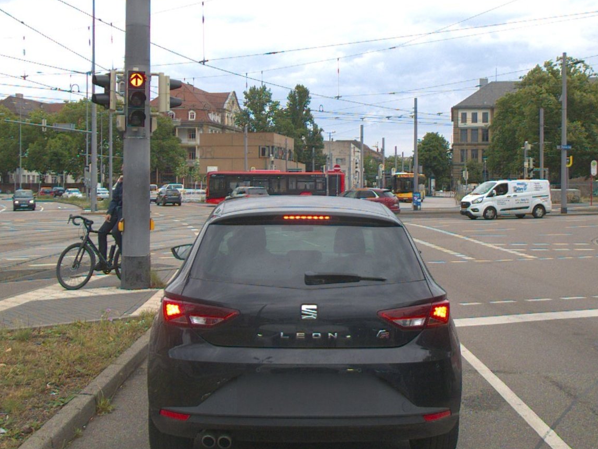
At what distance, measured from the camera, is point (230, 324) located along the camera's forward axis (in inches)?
166

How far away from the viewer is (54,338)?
8.34 meters

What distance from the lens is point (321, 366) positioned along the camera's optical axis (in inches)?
159

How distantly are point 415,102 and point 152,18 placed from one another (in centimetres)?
4979

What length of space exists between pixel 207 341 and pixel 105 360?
3201 mm

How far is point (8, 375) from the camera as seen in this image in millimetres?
6479

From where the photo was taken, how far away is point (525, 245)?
81.7 ft

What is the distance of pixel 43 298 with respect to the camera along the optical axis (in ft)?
39.4

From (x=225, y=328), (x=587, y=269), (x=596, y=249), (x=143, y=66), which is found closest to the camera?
(x=225, y=328)

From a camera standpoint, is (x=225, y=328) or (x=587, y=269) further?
(x=587, y=269)

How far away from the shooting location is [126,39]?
42.0 ft

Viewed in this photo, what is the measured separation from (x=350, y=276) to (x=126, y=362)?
3.19m

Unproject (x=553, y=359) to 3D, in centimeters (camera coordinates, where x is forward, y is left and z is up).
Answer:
(796, -239, -120)

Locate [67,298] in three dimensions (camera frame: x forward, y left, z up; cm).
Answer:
(1201, 326, -99)

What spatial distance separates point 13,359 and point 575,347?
536 centimetres

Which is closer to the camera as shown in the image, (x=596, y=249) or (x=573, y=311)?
(x=573, y=311)

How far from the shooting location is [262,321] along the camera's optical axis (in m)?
4.16

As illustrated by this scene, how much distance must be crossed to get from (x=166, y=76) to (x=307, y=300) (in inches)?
372

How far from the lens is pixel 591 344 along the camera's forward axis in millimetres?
8741

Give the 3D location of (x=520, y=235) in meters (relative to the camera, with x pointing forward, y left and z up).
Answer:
(29.41, -7.70, -0.35)

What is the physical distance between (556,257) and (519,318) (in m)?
11.3

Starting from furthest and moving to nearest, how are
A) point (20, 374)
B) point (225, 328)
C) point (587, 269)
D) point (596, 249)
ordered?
point (596, 249), point (587, 269), point (20, 374), point (225, 328)
